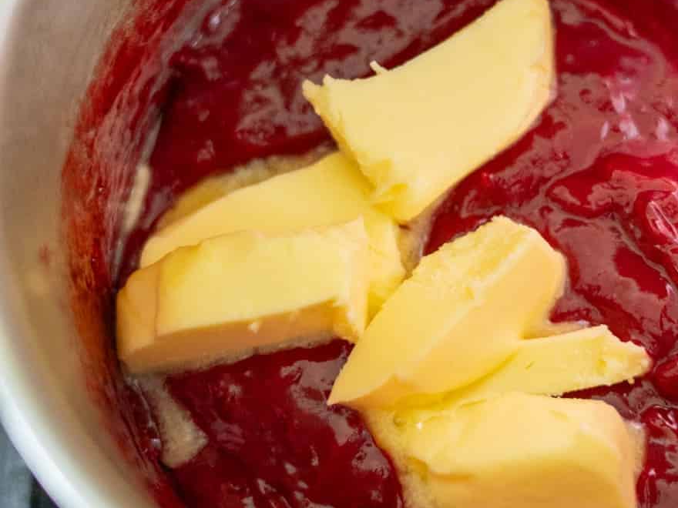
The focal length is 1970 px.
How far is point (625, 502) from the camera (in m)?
0.32
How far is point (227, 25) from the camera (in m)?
0.36
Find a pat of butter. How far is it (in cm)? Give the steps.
Pixel: (291, 213)
Opposite edges: (152, 232), (397, 227)
Span in pixels = √((397 − 152)² + (232 − 227)²) = 245 px
Real span ≈ 4.2 cm
Distance = focal length × real span / span in pixels = 1970 × 4.2 / 245 = 33.8 cm
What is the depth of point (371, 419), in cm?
33.2
